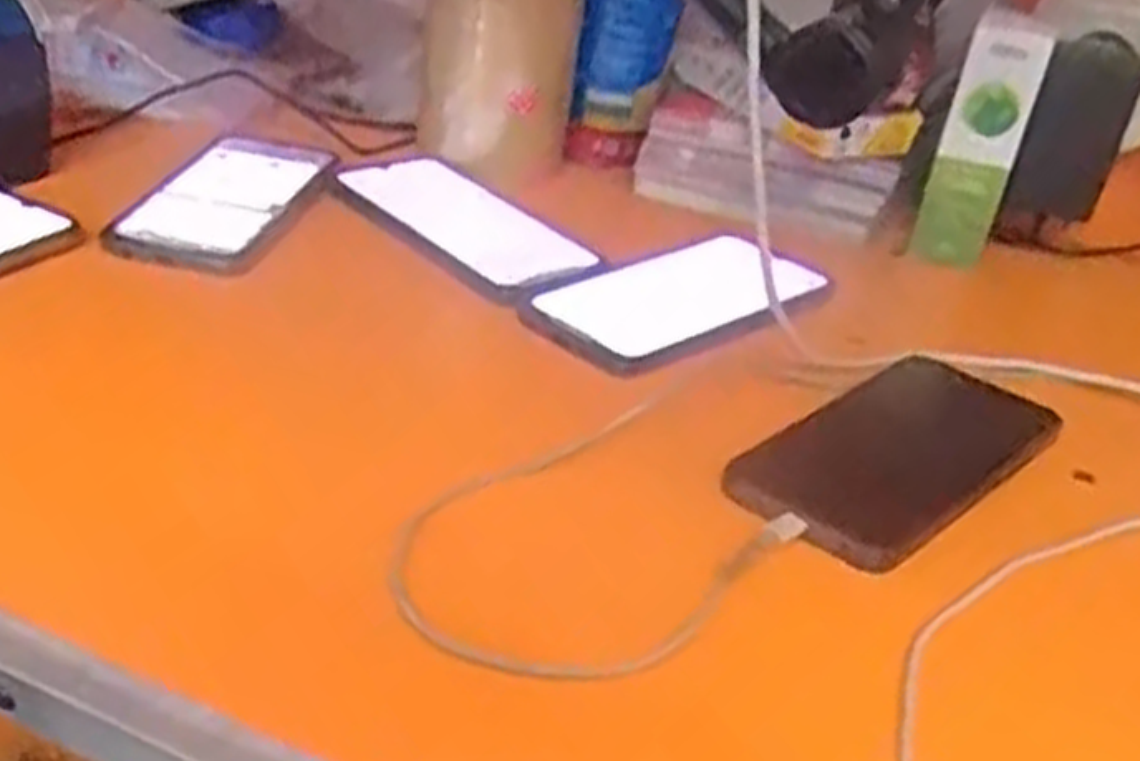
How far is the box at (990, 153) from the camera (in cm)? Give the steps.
Edges: (1022, 15), (940, 263)
Physical size parallel to the image plane ~ 14.9 cm
Apparent size = sqrt((1022 - 940)**2 + (263 - 15)**2) = 261 px
Focal length ~ 1250 px
Depth = focal length * physical size / apparent size = 1250 * 14.9 / 261 = 71.4 cm
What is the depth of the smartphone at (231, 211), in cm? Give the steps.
Edges: (105, 243), (331, 157)
Physical size parallel to the image plane ~ 13.7 cm
Apparent size = sqrt((331 - 105)**2 + (243 - 157)**2) = 242 px
Depth = focal length * physical size / apparent size = 1250 * 13.7 / 242 = 70.8 cm
